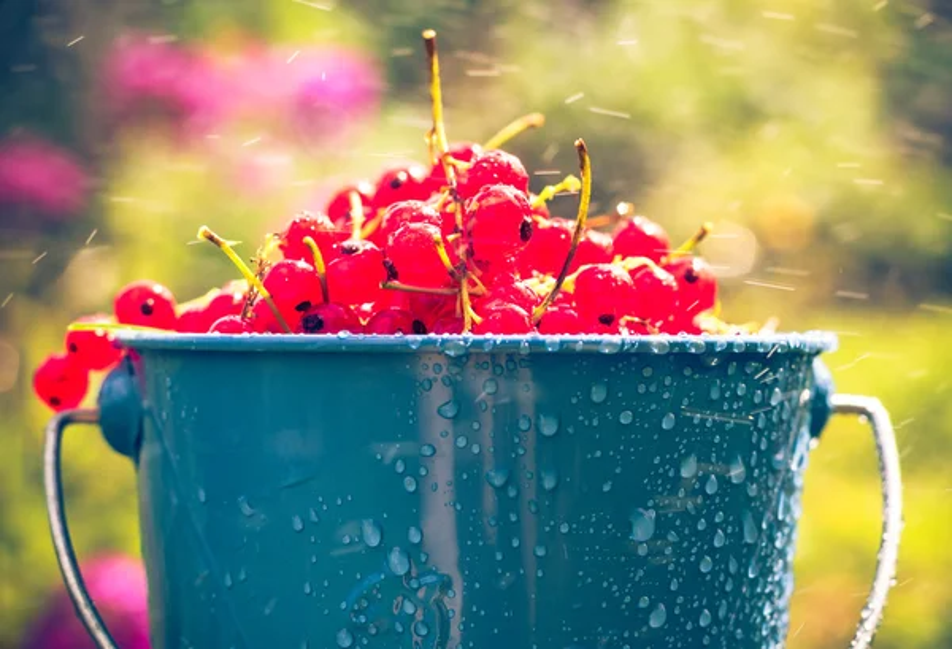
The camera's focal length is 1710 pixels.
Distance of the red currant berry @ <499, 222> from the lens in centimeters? I'd estimate 23.6 centimeters.
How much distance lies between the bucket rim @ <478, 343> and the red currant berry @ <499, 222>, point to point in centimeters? Around 2.3 centimeters, point to point.
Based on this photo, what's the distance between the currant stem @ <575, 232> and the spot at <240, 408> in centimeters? It's about 5.2 centimeters.
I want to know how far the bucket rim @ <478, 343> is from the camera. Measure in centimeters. The depth is 22.0 centimeters.
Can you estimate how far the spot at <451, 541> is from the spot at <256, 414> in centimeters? Roughly 3.2 centimeters in a straight line.
